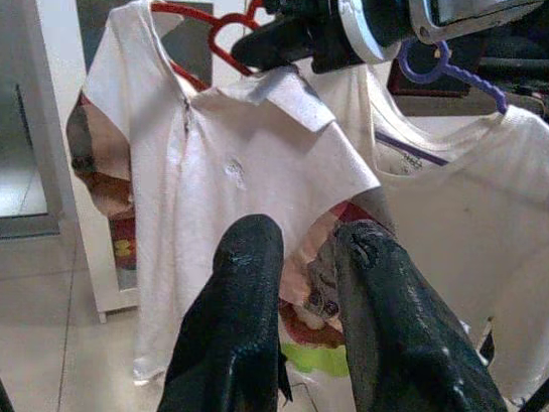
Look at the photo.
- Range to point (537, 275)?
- 37.5 centimetres
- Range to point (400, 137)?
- 38.0 centimetres
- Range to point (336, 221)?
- 29.8 centimetres
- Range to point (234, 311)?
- 6.5 centimetres
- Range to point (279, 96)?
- 27.8 centimetres
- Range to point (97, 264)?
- 95.3 centimetres
